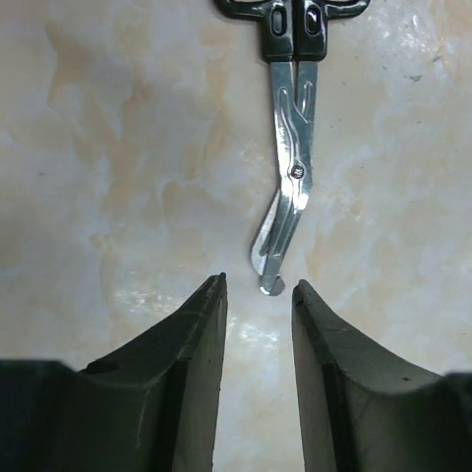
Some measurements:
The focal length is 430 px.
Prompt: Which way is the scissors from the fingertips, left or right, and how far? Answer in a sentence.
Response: The side offset from the fingertips to the scissors works out to 0.014m right.

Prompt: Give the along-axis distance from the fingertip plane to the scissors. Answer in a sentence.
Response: In the gripper's forward direction, the gap from the tips to the scissors measures 0.086m.

